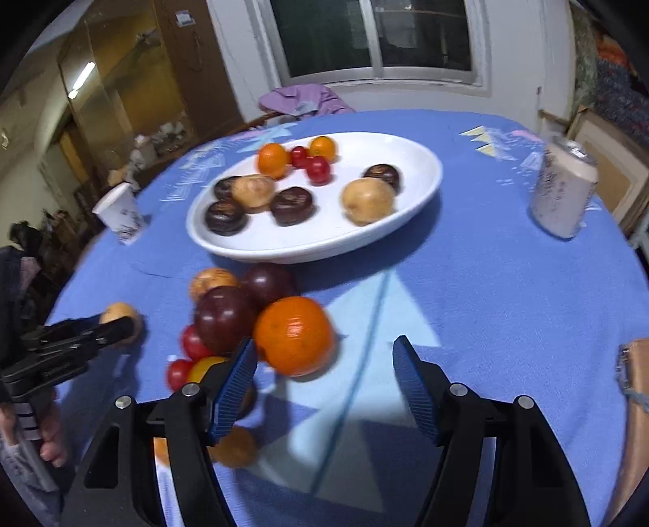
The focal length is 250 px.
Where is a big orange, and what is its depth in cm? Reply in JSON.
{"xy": [294, 335], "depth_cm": 12.3}
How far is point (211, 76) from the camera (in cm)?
88.6
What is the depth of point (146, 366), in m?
0.17
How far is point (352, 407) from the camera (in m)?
0.13
